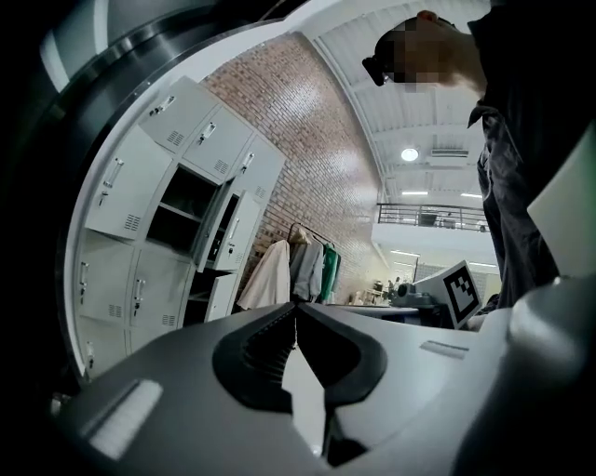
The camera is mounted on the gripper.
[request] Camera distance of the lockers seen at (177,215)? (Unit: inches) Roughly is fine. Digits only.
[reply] 24
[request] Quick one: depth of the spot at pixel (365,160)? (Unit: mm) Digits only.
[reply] 3924
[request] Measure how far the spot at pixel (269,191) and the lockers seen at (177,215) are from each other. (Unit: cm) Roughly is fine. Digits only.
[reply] 60
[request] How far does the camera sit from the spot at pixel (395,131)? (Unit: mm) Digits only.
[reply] 3435
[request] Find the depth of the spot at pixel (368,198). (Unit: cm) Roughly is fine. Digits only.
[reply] 431
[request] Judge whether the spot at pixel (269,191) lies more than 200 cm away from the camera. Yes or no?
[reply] no
